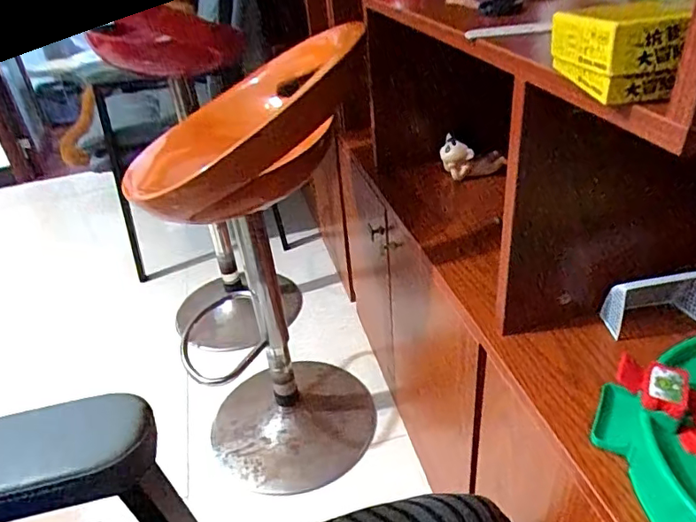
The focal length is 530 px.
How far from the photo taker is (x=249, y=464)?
113.8 cm

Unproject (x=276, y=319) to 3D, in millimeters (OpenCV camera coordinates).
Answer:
(-163, 134, 1211)

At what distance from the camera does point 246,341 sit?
146.4cm

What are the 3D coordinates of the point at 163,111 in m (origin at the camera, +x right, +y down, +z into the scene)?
(-0.631, -0.513, 1.814)

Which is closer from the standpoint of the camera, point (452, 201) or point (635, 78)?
point (635, 78)

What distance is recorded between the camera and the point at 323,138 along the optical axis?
743 millimetres

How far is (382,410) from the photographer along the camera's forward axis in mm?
1228

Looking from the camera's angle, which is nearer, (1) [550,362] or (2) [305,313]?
(1) [550,362]

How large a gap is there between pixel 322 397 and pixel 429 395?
25.1 centimetres

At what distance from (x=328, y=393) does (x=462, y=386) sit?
1.058ft

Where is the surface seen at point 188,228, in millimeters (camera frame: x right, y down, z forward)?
(-581, -118, 1930)

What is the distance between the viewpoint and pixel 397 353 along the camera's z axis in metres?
1.30

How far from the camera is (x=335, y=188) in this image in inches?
62.68

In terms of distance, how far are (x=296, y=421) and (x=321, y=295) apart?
509mm

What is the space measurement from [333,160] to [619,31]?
1.10 metres

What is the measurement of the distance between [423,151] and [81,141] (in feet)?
3.82

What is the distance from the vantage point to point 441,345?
1235 millimetres

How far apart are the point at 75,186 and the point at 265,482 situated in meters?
1.74

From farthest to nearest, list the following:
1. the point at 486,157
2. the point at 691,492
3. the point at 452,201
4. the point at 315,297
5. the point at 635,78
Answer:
the point at 315,297 > the point at 452,201 > the point at 486,157 > the point at 691,492 > the point at 635,78

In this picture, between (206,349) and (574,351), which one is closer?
(574,351)

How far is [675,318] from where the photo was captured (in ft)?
2.04

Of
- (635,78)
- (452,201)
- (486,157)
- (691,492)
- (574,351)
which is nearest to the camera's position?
(635,78)

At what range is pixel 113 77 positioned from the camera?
4.852 ft
